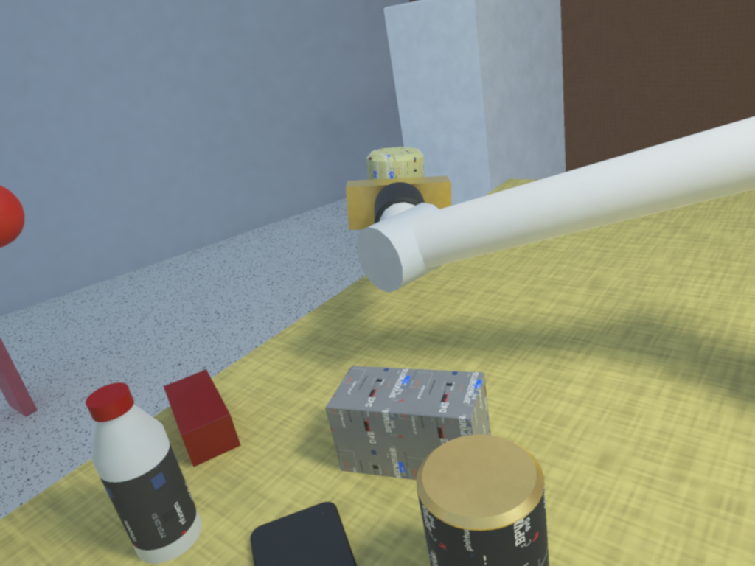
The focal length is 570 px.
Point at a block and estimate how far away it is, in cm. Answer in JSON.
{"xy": [201, 417], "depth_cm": 55.5}
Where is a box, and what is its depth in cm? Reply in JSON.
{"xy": [402, 416], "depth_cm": 46.0}
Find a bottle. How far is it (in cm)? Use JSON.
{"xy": [141, 476], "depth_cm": 42.2}
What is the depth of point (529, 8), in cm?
164.3
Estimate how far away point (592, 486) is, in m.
0.451
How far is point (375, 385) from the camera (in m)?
0.500
